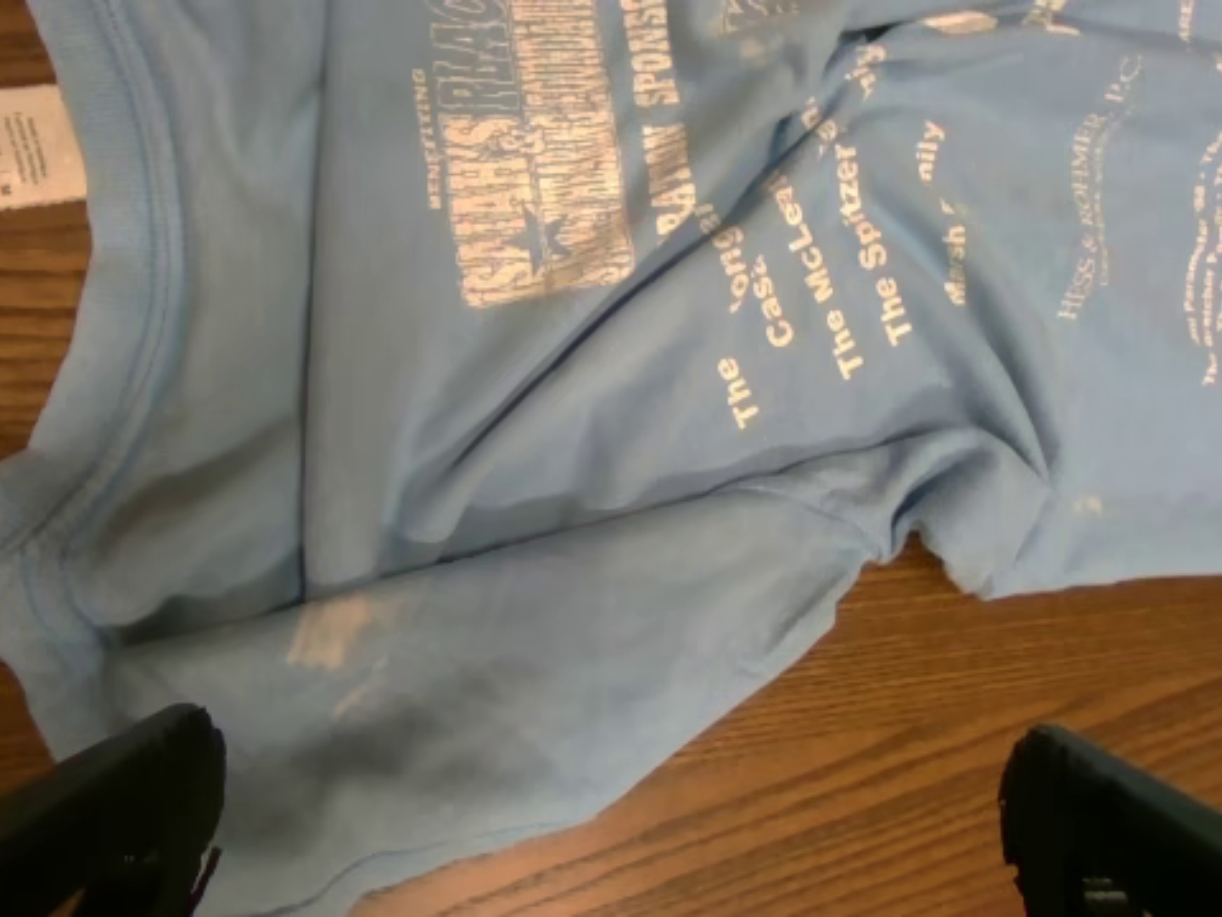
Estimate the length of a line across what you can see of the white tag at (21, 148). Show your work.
Real span ≈ 2.7 cm
Edge pixels: (11, 87), (31, 205)
Apparent span = √((31 - 11)² + (205 - 87)²) = 120 px
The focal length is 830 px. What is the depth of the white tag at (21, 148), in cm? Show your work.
Depth = focal length × real span / apparent span = 830 × 2.7 / 120 = 18.7 cm
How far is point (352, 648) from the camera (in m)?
0.221
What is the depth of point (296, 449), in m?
0.221
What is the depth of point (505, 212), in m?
0.226
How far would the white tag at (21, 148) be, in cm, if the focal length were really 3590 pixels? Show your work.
Depth = focal length × real span / apparent span = 3590 × 2.7 / 120 = 80.8 cm
